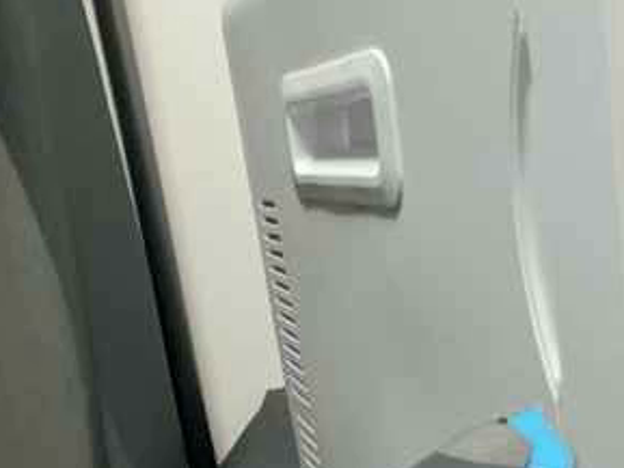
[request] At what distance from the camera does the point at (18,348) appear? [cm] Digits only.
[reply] 90.5
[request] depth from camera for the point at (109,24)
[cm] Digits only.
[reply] 99.7
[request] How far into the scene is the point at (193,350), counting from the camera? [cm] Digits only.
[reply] 104.7
